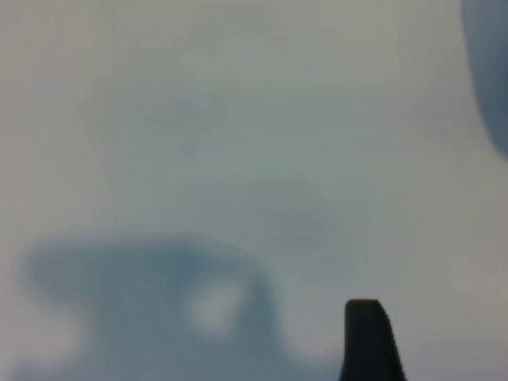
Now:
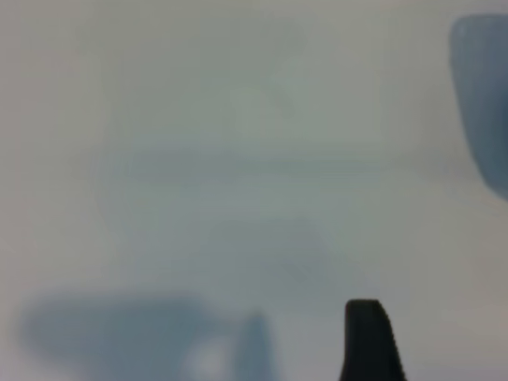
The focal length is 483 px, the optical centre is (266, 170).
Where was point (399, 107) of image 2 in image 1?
[404, 63]
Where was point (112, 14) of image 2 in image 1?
out of view
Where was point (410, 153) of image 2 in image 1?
[414, 114]
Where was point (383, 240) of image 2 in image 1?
[384, 208]
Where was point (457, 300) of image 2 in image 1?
[459, 270]
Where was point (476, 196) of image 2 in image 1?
[483, 160]
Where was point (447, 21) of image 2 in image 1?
out of view
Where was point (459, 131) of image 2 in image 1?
[468, 89]
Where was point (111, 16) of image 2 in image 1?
out of view
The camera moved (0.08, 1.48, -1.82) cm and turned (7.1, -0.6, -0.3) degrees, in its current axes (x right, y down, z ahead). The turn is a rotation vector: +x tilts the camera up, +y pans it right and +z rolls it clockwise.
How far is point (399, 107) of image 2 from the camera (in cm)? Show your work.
In image 1: (404, 63)
Lens distortion: small
Corrected for the turn = (404, 63) rotated by (-7.1, 0.6, 0.3) degrees = (407, 125)
Disparity in y = 125 − 107 = 18 px
Pixels from centre = 125 − 170 = -45 px
Depth = (focal length × move down − pixels from centre × move ahead) / disparity = (483 × 1.48 − (-45) × (-1.82)) / 18 = (714.84 − 81.9) / 18 = 632.94 / 18 = 35.2 cm
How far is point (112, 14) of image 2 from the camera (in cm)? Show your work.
In image 1: out of view, so can't triangulate
Estimated depth ≈ 38.4 cm
